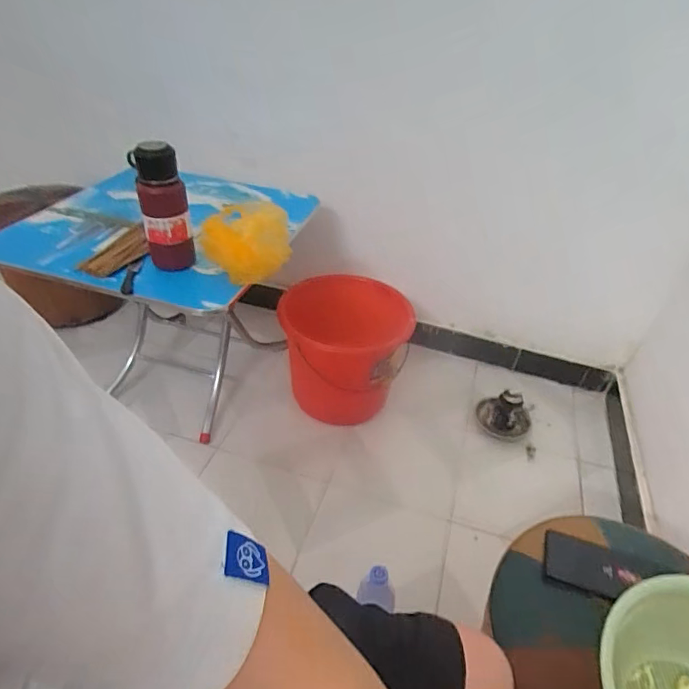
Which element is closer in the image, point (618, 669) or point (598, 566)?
point (618, 669)

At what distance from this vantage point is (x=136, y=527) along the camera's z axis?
0.616 ft

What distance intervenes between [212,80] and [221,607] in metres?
1.15

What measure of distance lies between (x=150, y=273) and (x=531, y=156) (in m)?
0.83

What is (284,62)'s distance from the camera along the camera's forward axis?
81.4 cm

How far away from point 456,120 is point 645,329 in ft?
2.82

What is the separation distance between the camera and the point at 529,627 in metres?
0.59

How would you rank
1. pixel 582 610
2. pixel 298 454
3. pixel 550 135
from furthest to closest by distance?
1. pixel 298 454
2. pixel 550 135
3. pixel 582 610

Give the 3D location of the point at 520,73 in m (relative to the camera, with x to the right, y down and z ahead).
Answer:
(0.282, -0.434, 0.768)

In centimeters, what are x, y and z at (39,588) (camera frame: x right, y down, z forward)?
(-11.0, 8.8, 17.2)

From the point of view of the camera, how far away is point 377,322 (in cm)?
133.9

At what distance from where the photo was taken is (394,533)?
1083 millimetres

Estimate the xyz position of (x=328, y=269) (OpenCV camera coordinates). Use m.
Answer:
(-0.053, -0.244, 1.566)

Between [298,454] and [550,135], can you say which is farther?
[298,454]

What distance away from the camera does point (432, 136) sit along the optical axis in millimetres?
991

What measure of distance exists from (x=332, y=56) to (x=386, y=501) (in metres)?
0.93

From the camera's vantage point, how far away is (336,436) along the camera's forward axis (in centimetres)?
130.5

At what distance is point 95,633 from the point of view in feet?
0.59

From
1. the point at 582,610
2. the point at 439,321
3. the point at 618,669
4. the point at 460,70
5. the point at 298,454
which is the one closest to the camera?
the point at 618,669

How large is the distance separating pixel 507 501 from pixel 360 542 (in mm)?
377

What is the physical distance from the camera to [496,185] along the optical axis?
1111mm

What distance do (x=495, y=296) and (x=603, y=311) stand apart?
0.999 ft
